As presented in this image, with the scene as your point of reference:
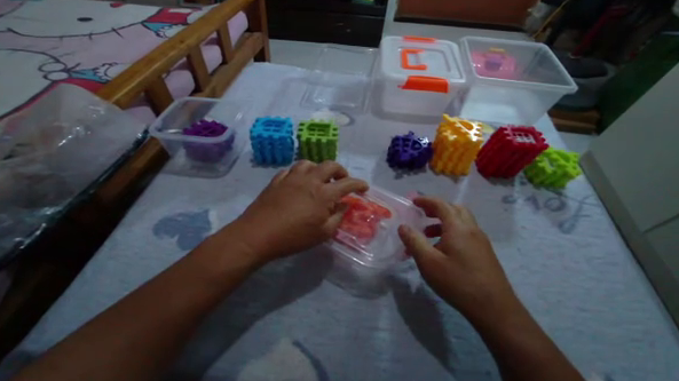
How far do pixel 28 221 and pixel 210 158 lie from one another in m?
0.197

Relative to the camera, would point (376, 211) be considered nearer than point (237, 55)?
Yes

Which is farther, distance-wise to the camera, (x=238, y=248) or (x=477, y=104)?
(x=477, y=104)

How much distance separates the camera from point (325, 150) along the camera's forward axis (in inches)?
19.33

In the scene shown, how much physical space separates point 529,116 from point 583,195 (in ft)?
0.666

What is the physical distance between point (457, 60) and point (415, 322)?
19.65 inches

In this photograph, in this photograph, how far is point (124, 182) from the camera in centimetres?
59.2

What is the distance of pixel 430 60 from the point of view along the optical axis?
1.865ft

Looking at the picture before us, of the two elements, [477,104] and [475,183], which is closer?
[475,183]

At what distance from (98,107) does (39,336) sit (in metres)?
0.330

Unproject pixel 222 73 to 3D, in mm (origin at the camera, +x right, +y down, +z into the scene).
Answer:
(-293, -378, 816)

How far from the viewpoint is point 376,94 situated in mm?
620

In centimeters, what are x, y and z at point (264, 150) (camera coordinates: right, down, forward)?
(-10.4, -7.3, 48.9)

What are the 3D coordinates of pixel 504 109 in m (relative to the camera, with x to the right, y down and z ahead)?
(0.293, -0.187, 0.600)

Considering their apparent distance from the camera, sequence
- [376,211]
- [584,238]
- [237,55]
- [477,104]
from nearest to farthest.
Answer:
[376,211], [584,238], [477,104], [237,55]

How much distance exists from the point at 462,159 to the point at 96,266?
1.498ft

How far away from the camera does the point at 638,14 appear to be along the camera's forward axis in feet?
4.851

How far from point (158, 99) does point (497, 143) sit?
56.4 centimetres

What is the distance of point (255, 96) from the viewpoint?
61.6 centimetres

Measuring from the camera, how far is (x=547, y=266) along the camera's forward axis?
17.71 inches

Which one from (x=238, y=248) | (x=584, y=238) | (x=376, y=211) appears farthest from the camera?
(x=584, y=238)

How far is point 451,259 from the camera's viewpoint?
320 millimetres

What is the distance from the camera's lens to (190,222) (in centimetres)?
46.0
